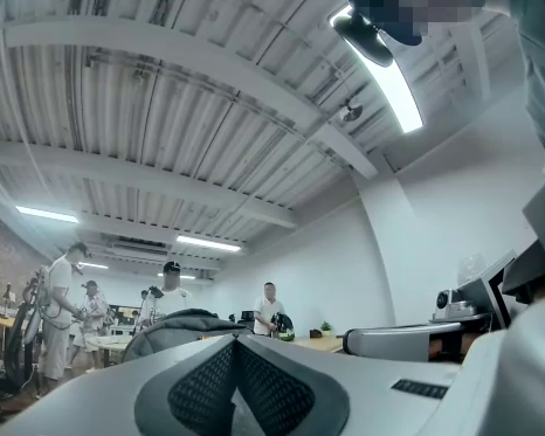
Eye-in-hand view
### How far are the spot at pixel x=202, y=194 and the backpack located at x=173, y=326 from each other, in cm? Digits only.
231

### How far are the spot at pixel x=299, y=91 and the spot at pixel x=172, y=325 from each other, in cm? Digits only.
209

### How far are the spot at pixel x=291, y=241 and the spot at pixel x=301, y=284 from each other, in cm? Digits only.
86

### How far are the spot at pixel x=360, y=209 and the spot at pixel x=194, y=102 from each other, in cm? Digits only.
259

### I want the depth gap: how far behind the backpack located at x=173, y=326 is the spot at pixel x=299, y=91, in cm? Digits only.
139

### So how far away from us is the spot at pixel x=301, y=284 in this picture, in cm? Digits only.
309

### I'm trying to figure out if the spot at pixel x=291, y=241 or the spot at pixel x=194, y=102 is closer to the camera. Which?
spot at pixel x=194, y=102

